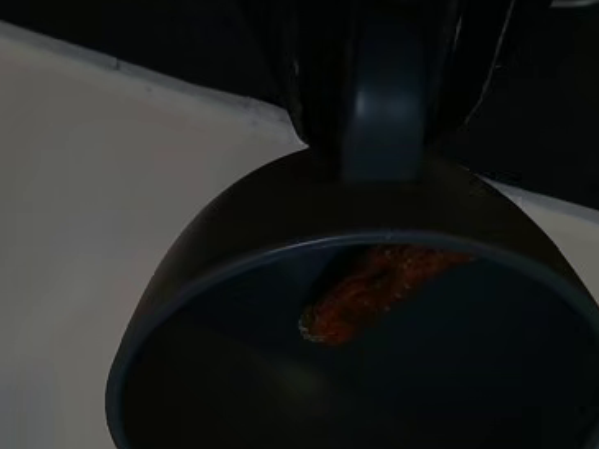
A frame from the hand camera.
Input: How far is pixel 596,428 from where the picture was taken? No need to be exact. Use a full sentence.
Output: Seen from the camera, pixel 596,428 lies at a depth of 5 inches.
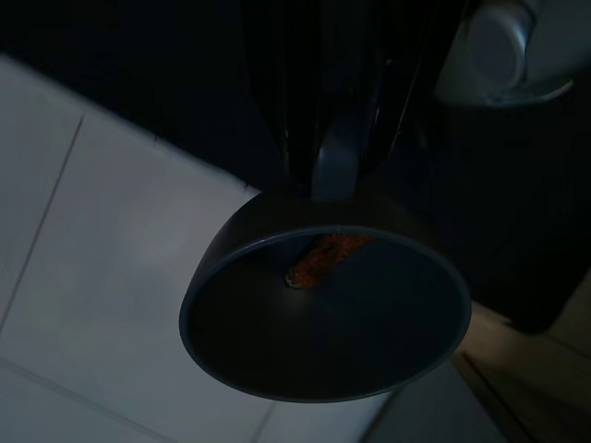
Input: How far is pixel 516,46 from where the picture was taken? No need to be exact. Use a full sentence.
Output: Seen from the camera, pixel 516,46 lies at a depth of 12 inches.
